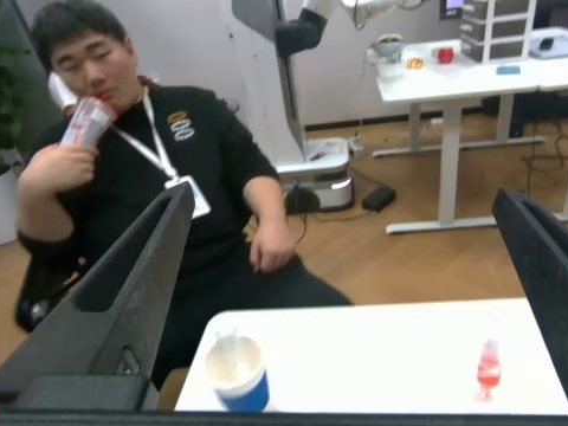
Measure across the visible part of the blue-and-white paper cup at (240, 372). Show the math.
Real size ≈ 6.3 cm
Edge pixels: (211, 379), (264, 368)
Size in the image = √((264 - 211)² + (379 - 368)²) = 54 px
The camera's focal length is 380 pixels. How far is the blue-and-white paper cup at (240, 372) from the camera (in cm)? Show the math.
Distance from the camera = focal length · real size / size in the image = 380 · 6.3 / 54 = 44.3 cm
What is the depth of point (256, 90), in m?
1.95
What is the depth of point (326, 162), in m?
2.13
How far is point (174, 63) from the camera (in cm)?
320.0
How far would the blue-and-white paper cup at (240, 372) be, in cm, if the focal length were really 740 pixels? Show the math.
Distance from the camera = focal length · real size / size in the image = 740 · 6.3 / 54 = 86.3 cm
